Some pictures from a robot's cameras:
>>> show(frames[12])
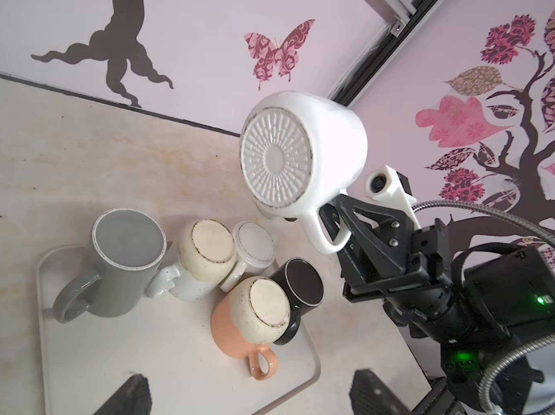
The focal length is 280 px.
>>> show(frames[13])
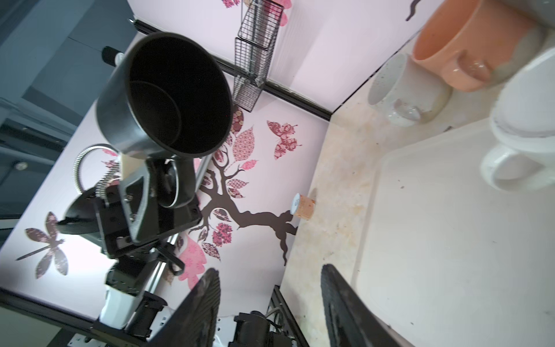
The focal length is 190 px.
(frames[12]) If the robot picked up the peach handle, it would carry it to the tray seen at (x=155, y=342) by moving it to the left in the frame.
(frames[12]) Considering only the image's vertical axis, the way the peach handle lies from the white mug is down.
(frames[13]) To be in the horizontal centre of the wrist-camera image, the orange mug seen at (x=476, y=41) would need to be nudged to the left.
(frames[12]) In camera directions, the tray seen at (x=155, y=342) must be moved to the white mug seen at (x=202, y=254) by 6.2cm to the right, 10.8cm up and 0.3cm back.
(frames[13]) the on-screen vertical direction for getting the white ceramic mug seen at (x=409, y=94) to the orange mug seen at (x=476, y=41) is up
